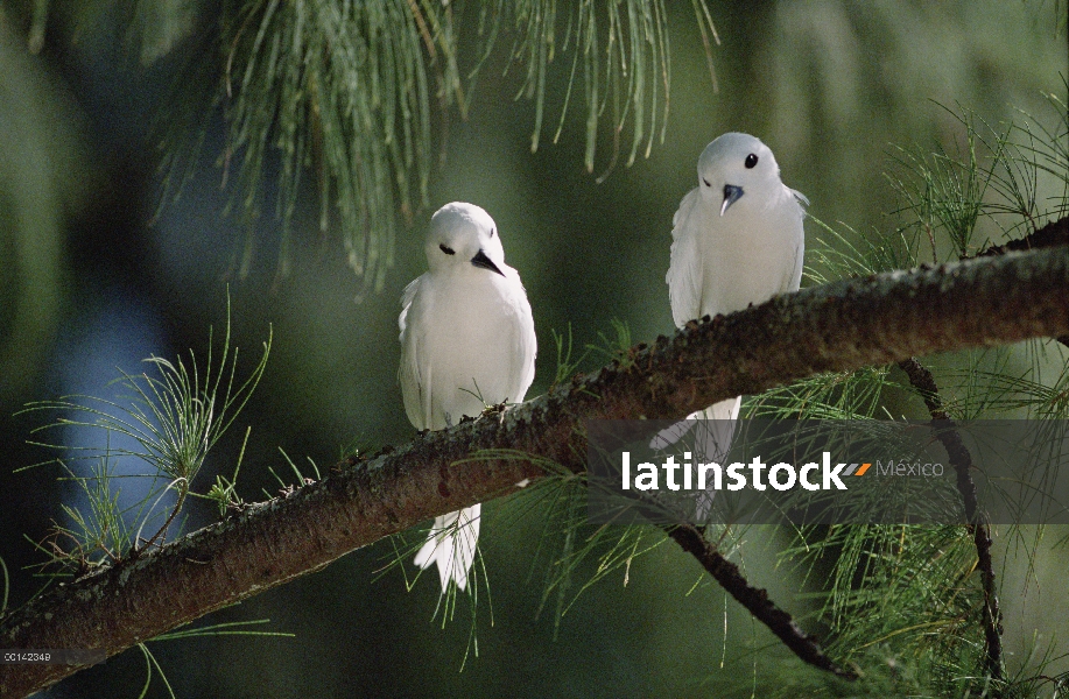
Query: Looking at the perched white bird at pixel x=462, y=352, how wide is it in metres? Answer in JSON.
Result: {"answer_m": 0.093}
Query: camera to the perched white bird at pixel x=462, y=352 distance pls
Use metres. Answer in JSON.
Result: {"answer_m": 1.051}
